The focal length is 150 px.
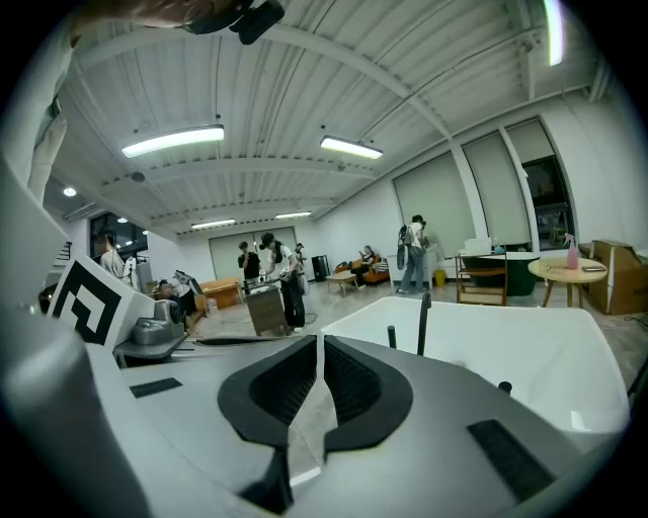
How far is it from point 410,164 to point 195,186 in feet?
14.980

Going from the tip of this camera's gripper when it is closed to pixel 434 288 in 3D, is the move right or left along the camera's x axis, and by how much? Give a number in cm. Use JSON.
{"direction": "right", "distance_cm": 216.4}

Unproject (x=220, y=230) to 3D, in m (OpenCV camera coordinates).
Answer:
(-3.656, -1.102, 4.848)

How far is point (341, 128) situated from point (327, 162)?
35.23 inches

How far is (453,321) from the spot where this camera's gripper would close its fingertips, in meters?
1.198

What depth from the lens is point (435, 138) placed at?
6.607 feet

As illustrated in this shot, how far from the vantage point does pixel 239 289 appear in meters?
4.840

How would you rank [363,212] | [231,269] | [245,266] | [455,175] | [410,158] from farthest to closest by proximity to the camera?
[231,269], [363,212], [245,266], [410,158], [455,175]

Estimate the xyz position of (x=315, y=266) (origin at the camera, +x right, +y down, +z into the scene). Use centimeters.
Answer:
(-25.4, 20.5, 543.9)

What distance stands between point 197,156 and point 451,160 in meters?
4.442

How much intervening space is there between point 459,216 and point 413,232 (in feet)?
3.692

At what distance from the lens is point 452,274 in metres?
2.576

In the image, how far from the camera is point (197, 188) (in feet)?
7.977

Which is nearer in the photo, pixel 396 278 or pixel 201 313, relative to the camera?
pixel 396 278

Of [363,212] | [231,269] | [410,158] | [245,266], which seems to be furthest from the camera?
[231,269]

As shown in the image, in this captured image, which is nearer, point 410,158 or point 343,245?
point 410,158

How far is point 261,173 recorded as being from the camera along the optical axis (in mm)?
2677

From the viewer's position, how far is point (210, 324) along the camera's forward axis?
3083 millimetres

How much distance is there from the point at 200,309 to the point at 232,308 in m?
1.185

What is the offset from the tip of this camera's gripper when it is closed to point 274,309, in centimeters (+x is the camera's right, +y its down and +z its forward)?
(-66.6, 63.0, 196.1)

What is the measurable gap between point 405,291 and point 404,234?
3.652ft

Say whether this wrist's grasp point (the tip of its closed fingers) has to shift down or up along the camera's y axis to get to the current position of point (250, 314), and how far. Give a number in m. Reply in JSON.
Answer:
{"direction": "down", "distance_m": 0.663}

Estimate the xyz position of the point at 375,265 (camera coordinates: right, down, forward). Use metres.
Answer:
(1.294, 0.116, 3.657)

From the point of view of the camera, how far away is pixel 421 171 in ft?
9.062

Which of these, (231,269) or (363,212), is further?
(231,269)

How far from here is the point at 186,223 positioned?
3646 mm

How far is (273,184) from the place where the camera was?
326.7cm
